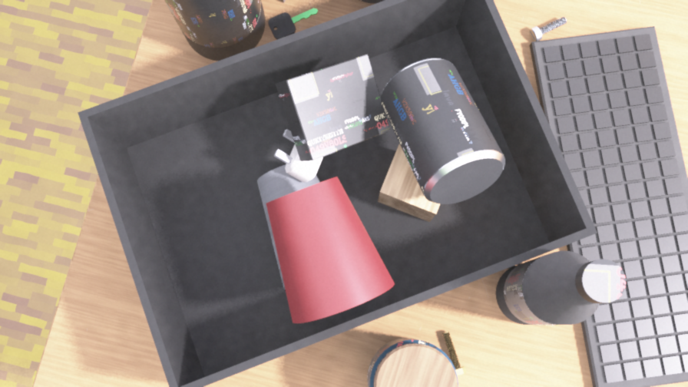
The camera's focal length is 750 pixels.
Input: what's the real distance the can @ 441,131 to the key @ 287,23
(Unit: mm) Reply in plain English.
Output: In the real scene, the can @ 441,131 and the key @ 287,23 are separated by 263 millimetres, point to point.
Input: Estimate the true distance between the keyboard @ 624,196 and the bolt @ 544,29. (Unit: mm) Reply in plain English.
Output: Between the keyboard @ 624,196 and the bolt @ 544,29, the distance is 191 millimetres.
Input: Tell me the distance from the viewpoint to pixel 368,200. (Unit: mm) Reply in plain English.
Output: Pixel 368,200 has a depth from the camera of 758 millimetres.
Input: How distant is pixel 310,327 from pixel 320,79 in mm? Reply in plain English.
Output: The straight-line distance between pixel 320,79 and pixel 310,327 is 246 millimetres.
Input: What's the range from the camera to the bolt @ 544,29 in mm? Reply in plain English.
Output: The camera's distance to the bolt @ 544,29 comes out to 781 millimetres.
